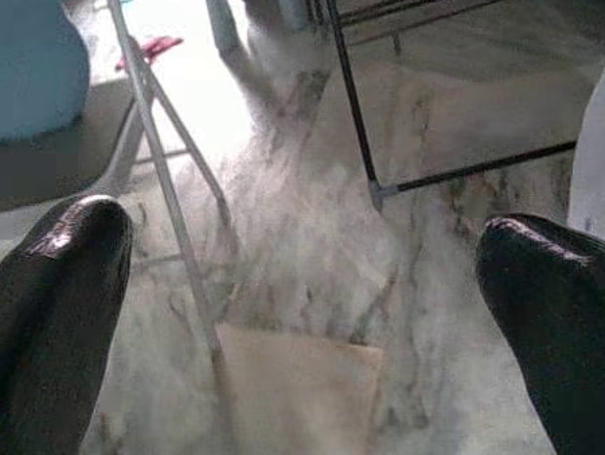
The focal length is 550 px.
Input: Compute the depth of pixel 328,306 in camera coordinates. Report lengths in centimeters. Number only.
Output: 97
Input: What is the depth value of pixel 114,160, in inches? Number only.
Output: 30
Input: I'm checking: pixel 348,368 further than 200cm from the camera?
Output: No.
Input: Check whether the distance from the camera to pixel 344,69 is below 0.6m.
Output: No.
